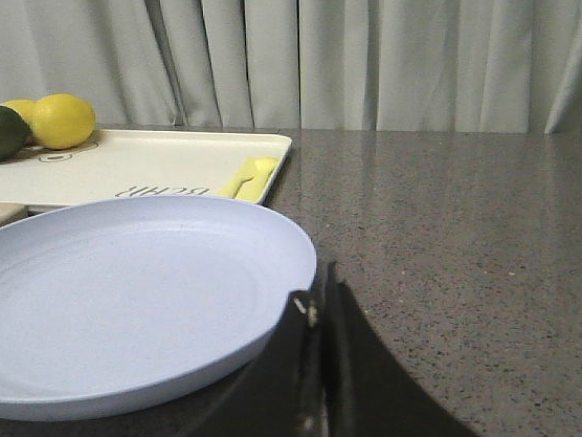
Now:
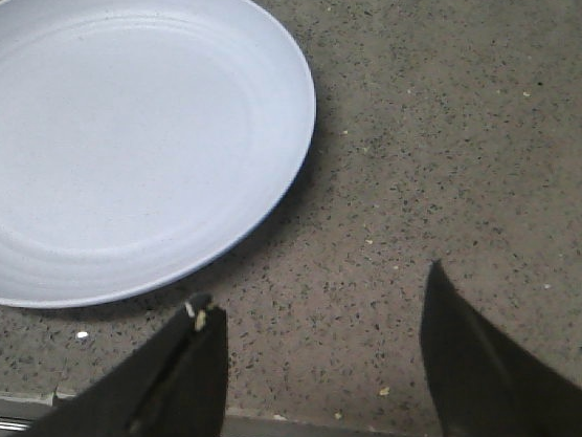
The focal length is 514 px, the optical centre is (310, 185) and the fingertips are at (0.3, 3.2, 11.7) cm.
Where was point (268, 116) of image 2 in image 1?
[274, 285]
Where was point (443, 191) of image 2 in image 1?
[447, 341]
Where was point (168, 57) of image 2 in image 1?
[186, 252]
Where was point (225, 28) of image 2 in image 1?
[240, 230]
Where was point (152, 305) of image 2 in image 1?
out of view
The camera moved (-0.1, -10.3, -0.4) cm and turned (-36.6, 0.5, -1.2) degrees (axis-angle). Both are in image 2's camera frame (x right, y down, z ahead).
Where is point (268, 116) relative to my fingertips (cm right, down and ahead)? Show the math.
Same point in image 1: (274, 285)
Lens distortion: small
Corrected for the turn = (274, 285) rotated by (36.6, -0.5, 1.2) degrees = (267, -62)
Shift in y = -62 - 116 = -178 px
Pixels from centre = -62 - 185 = -247 px
Depth = (focal length * move down - pixels from centre * move ahead) / shift = (514 * (-10.3) - (-247) * (-0.4)) / (-178) = (-5294.2 - 98.8) / (-178) = -5393 / (-178) = 30.3 cm
Right of the camera = (x - centre x) * depth / focal length = (268 - 310) * 30.3 / 514 = -2.5 cm
Down from the camera = (y - centre y) * depth / focal length = (116 - 185) * 30.3 / 514 = -4.1 cm
Offset = (right, down, depth) - fingertips = (-2.5, -4.1, 30.3) - (0.3, 3.2, 11.7) = (-2.8, -7.3, 18.6) cm
Between the fingers? no
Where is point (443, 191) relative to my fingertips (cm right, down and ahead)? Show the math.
Same point in image 1: (447, 341)
Lens distortion: small
Corrected for the turn = (447, 341) rotated by (36.6, -0.5, 1.2) degrees = (444, 4)
Shift in y = 4 - 191 = -187 px
Pixels from centre = 4 - 185 = -181 px
Depth = (focal length * move down - pixels from centre * move ahead) / shift = (514 * (-10.3) - (-181) * (-0.4)) / (-187) = (-5294.2 - 72.4) / (-187) = -5366.6 / (-187) = 28.7 cm
Right of the camera = (x - centre x) * depth / focal length = (443 - 310) * 28.7 / 514 = 7.4 cm
Down from the camera = (y - centre y) * depth / focal length = (191 - 185) * 28.7 / 514 = 0.3 cm
Offset = (right, down, depth) - fingertips = (7.4, 0.3, 28.7) - (0.3, 3.2, 11.7) = (7.1, -2.9, 17.0) cm
Between the fingers? no
